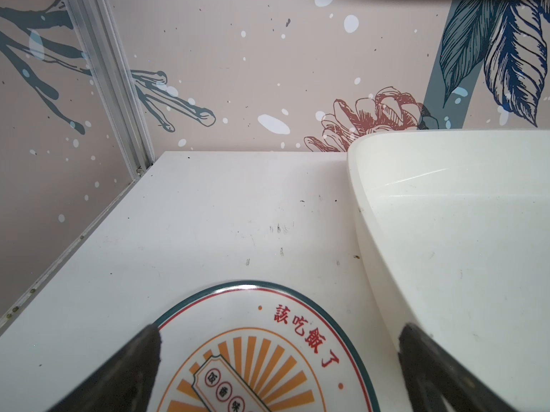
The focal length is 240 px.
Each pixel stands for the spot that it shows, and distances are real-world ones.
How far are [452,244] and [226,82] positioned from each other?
408 mm

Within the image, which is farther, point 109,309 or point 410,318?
point 109,309

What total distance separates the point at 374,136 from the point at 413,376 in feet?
0.853

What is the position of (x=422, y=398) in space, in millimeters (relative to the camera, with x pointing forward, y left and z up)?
(83, -50, -61)

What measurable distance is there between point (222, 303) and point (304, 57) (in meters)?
0.381

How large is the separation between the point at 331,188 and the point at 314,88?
7.23 inches

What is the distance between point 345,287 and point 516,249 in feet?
0.650

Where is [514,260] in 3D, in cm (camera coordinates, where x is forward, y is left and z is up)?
(24.8, -24.9, -5.3)

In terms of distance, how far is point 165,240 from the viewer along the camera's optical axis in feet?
0.967

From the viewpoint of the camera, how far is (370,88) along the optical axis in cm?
42.7

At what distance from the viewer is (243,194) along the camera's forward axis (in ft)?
1.202

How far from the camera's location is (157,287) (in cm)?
24.4

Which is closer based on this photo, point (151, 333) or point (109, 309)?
point (151, 333)

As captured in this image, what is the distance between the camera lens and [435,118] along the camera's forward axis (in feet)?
1.476

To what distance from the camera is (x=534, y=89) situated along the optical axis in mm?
419

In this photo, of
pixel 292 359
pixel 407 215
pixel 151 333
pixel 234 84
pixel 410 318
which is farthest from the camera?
pixel 234 84

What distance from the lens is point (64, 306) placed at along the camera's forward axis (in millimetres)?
230

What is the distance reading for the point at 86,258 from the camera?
27.4 centimetres

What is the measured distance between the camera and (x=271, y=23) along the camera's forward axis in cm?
37.8

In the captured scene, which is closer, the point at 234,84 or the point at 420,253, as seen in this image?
the point at 420,253

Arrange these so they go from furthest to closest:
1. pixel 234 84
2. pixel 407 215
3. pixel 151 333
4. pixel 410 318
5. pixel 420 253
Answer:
pixel 234 84 > pixel 407 215 > pixel 420 253 > pixel 410 318 > pixel 151 333

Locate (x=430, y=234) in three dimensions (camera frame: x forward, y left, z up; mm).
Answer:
(279, -181, -31)

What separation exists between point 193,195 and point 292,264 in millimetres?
192
